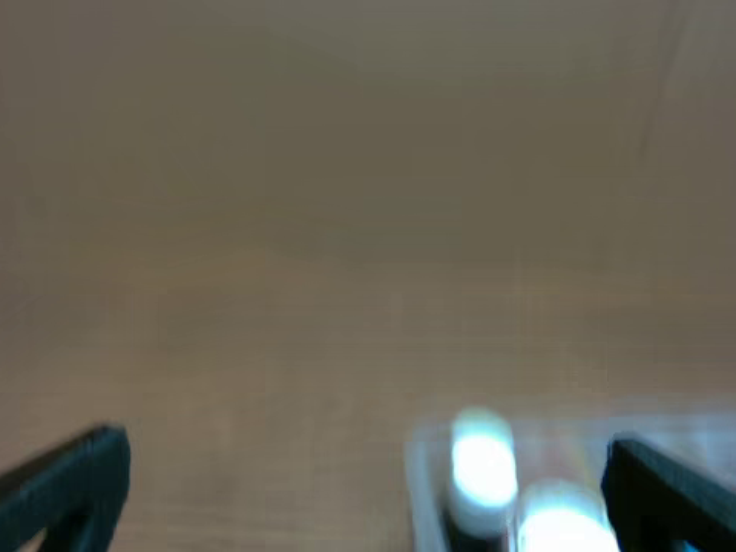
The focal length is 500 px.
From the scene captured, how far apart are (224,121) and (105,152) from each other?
144mm

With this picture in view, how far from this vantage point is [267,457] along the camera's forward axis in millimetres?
343

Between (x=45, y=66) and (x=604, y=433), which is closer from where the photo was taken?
(x=604, y=433)

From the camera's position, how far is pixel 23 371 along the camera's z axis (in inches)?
15.50

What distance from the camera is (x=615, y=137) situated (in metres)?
0.596

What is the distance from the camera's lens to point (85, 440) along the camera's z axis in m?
0.083

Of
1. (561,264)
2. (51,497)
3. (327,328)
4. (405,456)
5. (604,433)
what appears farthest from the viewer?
(561,264)

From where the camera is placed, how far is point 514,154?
0.599m

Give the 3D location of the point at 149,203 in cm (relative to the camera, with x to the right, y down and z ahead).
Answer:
(-26.4, -8.8, 59.9)

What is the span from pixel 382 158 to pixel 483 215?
15.1cm

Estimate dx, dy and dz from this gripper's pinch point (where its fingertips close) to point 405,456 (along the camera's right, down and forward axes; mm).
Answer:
(28, 94, 259)

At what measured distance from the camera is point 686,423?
405 millimetres

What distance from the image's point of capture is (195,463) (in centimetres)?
33.3

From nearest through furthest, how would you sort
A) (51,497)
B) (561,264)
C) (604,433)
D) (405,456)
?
(51,497), (405,456), (604,433), (561,264)

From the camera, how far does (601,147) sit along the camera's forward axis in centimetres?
60.2

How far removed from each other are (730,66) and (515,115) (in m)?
0.247

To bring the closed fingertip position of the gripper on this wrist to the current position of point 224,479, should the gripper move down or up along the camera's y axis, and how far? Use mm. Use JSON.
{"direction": "down", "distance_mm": 100}

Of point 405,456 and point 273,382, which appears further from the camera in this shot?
point 273,382

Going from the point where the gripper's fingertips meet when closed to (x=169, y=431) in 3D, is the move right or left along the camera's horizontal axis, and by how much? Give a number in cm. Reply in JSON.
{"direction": "left", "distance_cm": 14.1}

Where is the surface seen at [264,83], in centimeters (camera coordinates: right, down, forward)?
(-11.3, -21.0, 54.1)

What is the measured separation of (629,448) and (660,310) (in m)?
0.550

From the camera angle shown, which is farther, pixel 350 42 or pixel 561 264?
pixel 561 264

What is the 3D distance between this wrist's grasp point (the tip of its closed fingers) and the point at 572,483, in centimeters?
30.9

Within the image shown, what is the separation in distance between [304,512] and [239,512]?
1.55 inches

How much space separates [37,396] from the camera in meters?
0.373

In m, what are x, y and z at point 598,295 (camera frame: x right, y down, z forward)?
(0.269, 0.022, 0.580)
